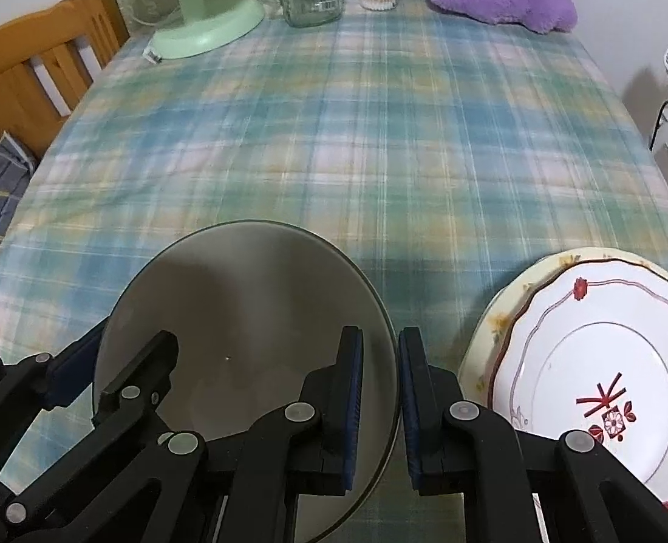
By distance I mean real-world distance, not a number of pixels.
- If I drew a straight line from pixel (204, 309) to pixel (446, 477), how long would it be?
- About 12.2 centimeters apart.
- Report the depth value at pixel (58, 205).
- Estimated at 30.4 centimeters.
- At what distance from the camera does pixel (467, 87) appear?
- I'd estimate 32.9 centimeters.
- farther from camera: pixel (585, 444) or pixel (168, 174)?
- That would be pixel (168, 174).
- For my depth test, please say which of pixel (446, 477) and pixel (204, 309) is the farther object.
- That would be pixel (204, 309).
